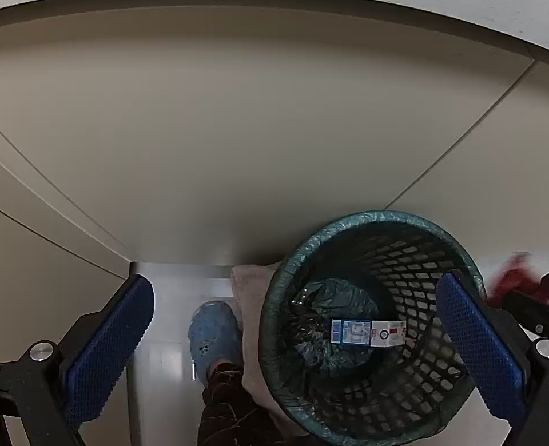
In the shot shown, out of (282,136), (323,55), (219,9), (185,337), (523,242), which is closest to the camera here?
(219,9)

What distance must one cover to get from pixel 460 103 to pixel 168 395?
33.56 inches

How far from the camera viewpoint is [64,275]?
0.44 m

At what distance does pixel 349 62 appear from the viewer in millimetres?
173

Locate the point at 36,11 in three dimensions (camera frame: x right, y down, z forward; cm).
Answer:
(-12.3, -10.1, 12.3)

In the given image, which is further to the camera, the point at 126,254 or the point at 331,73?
the point at 126,254

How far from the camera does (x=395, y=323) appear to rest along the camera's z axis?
1.627 feet

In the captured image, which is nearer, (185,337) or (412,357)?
(412,357)

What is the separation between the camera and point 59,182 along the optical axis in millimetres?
325

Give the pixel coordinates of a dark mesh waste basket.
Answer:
(370, 413)

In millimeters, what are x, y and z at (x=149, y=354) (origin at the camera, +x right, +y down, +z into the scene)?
(-307, 328, 790)

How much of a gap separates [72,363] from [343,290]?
22.47 inches

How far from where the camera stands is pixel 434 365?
0.42 meters

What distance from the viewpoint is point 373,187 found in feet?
1.11

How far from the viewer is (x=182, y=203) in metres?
0.39

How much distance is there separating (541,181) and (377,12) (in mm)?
329

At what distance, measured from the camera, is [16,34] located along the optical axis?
5.17 inches

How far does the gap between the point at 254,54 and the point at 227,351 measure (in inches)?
27.62
